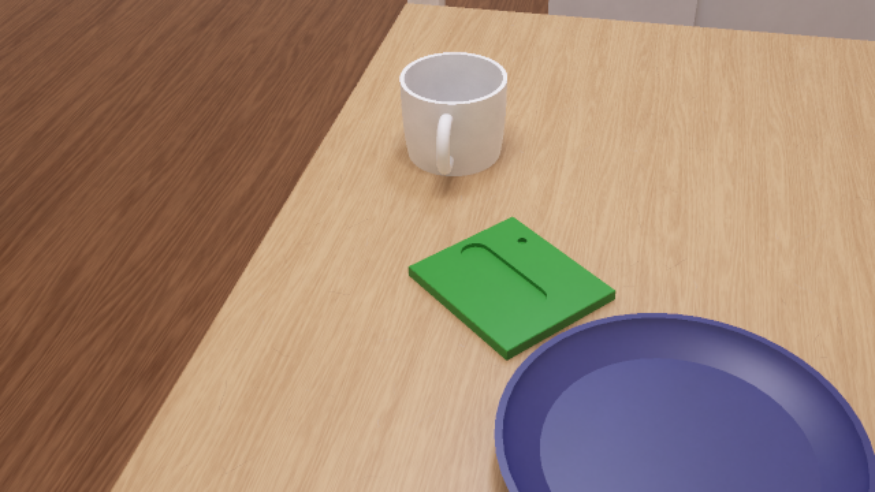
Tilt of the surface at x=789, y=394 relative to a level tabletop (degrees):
28 degrees
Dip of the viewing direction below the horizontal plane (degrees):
38 degrees
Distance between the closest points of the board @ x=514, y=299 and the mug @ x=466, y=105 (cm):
6.1 cm
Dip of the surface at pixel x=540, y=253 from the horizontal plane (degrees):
0 degrees
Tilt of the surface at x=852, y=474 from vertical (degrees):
56 degrees
